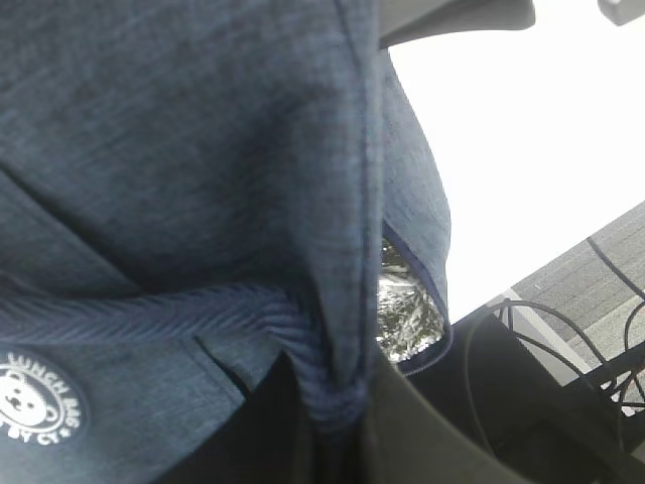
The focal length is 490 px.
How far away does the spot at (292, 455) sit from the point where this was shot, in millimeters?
I'd estimate 69 mm.
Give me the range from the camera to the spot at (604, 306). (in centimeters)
Approximately 135.0 cm.
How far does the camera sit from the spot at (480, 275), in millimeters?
It's about 357 mm away.
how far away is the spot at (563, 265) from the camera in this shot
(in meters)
It's 1.292 m away.
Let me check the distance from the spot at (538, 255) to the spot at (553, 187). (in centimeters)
About 5.1 cm.
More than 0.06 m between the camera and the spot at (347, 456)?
Yes
